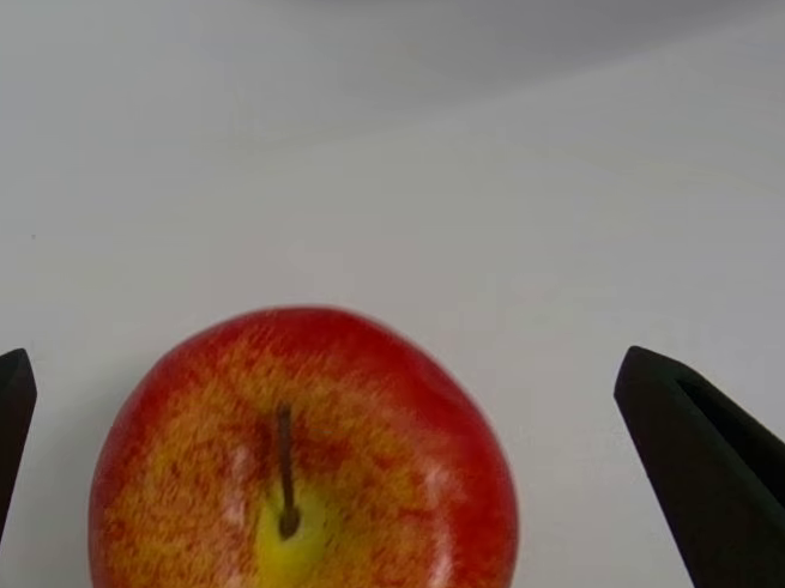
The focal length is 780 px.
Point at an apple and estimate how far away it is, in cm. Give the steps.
Pixel: (306, 495)
Opposite edges: (90, 498), (515, 553)
Apparent size = sqrt((515 - 90)^2 + (553 - 498)^2) = 429 px
Actual size: about 7.1 cm
Depth = focal length * actual size / apparent size = 780 * 7.1 / 429 = 12.9 cm
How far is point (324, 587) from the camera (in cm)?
12.0
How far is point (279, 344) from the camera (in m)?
0.131
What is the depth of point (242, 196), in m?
0.215
